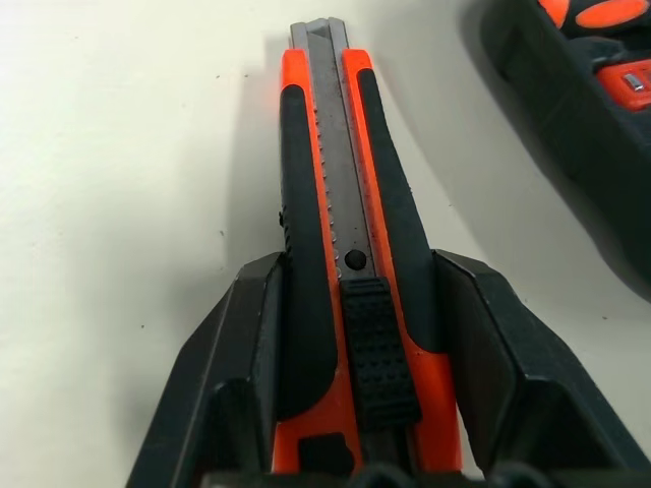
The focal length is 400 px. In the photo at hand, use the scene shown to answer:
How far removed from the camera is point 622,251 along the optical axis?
11.0cm

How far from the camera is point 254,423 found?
6.3 cm

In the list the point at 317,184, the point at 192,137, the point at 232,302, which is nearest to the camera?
the point at 232,302

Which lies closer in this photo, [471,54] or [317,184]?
[317,184]

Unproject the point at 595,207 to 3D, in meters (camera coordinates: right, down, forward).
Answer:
(0.079, -0.011, 0.115)

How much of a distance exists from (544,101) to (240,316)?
109mm

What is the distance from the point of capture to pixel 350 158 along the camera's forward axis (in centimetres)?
11.0

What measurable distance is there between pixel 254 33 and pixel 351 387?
0.12 metres

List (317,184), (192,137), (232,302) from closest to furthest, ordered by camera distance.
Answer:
(232,302), (317,184), (192,137)

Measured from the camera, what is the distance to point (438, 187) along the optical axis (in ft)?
0.37

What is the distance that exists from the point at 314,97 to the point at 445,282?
7.1cm

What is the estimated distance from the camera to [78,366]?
93 millimetres

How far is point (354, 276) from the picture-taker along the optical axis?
0.09m

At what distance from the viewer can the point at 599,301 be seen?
10.0 centimetres

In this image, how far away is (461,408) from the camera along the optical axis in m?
0.08

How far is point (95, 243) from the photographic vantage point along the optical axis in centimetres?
10.7

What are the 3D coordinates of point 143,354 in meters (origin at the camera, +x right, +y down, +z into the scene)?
(-0.043, 0.026, 0.095)

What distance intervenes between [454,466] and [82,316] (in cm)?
9.0

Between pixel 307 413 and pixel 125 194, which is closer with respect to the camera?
pixel 307 413

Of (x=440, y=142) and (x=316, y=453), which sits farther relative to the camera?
(x=440, y=142)

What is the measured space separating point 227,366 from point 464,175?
0.284ft

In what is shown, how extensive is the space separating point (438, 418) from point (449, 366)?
1.0 cm

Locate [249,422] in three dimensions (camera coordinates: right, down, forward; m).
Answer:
(-0.012, 0.028, 0.062)
